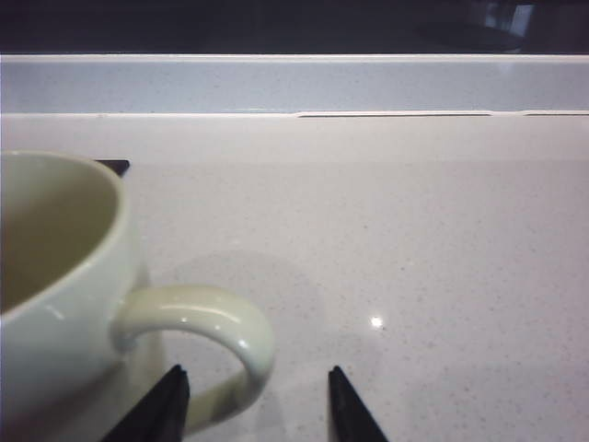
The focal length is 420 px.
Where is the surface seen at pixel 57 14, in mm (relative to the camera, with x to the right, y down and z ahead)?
(-222, -188, 384)

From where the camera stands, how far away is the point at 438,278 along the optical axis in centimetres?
22.2

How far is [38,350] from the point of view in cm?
8.4

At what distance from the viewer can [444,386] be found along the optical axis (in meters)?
0.170

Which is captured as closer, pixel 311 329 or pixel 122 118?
pixel 311 329

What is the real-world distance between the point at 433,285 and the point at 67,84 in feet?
1.239

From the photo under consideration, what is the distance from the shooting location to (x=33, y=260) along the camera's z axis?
0.138 metres

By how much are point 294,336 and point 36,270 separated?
10.5 cm

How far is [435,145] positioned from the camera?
1.184 ft

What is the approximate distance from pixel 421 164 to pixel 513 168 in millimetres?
69

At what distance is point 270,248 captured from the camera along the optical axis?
0.243 metres

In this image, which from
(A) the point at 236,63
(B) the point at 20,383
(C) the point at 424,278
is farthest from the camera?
(A) the point at 236,63

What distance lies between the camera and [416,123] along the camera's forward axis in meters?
0.404

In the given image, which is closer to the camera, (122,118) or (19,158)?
(19,158)

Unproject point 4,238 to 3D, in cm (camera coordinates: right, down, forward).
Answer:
(-9.4, 0.6, 13.3)

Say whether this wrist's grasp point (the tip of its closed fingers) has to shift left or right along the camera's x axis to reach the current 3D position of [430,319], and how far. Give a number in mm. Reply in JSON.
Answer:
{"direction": "right", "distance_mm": 71}

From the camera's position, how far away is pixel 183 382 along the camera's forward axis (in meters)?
0.099

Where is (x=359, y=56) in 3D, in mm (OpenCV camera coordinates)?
(58, -157, 405)

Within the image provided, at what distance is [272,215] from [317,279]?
6.6cm

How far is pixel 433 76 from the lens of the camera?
0.407m

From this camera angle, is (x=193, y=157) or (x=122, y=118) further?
(x=122, y=118)

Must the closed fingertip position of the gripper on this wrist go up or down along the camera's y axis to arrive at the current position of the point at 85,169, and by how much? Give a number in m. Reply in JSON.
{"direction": "up", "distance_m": 0.052}

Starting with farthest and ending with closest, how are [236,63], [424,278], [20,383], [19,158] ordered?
[236,63]
[424,278]
[19,158]
[20,383]

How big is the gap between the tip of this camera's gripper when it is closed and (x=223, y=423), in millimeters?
73

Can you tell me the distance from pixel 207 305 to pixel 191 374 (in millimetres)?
90

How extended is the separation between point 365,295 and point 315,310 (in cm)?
2.8

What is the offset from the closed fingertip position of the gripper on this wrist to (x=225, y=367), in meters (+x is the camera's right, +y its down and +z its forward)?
(-0.022, 0.025, 0.080)
